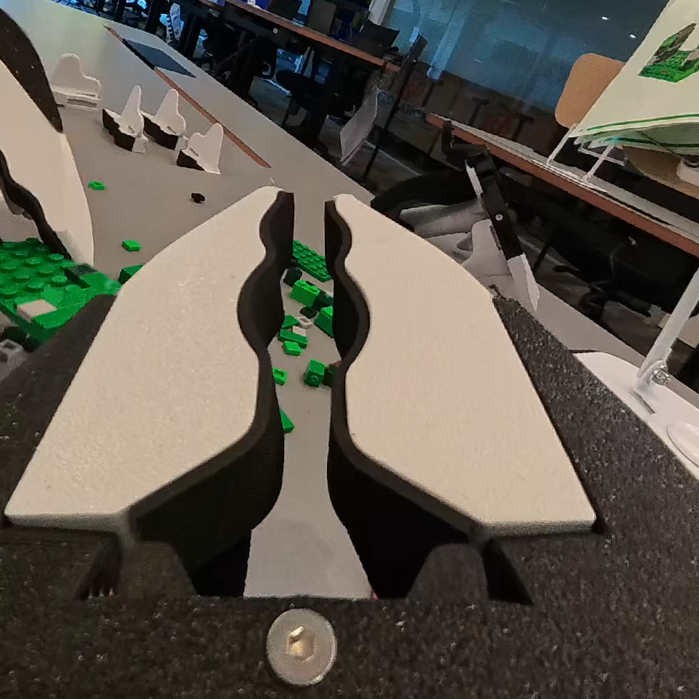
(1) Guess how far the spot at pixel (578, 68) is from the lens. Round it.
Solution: 182 centimeters
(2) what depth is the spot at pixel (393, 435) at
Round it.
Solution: 8 centimeters
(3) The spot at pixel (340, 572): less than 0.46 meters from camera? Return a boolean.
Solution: true
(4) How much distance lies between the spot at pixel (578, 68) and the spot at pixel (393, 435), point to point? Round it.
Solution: 211 centimeters
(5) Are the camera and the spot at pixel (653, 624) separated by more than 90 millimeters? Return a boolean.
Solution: false
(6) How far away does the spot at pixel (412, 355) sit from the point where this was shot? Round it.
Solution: 9 centimeters
